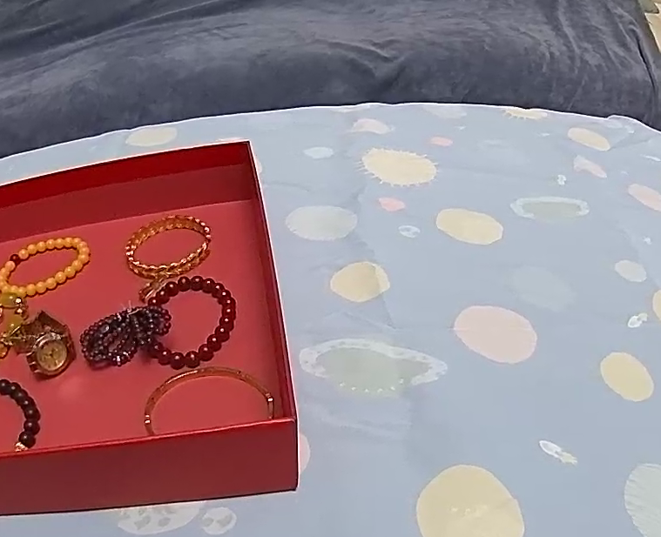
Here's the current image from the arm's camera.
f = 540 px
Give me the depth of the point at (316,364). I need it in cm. 26.7
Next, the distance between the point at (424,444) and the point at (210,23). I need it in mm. 1050
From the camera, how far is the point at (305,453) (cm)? 22.5
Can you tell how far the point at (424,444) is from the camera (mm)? 230
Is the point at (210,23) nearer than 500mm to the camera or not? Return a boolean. false
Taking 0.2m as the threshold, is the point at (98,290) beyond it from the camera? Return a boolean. true
